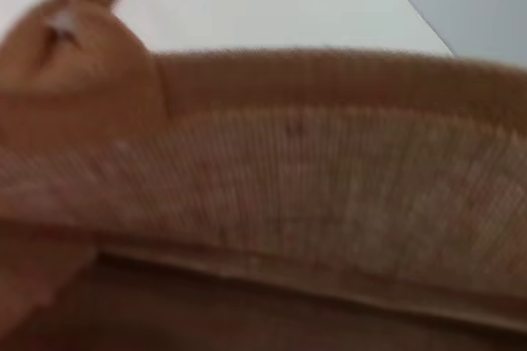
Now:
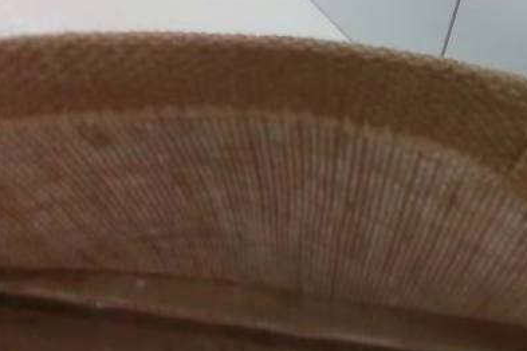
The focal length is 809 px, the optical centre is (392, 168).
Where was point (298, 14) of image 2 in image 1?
[400, 12]
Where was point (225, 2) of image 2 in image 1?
out of view
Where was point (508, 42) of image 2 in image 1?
out of view
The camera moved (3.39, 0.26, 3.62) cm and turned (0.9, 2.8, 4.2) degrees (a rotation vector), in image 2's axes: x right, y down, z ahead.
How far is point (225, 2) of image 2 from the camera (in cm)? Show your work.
Same point in image 1: out of view, so can't triangulate
Depth by eye ~ 56.2 cm
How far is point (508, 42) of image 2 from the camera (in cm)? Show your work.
Same point in image 1: out of view, so can't triangulate
Depth by eye ~ 44.1 cm
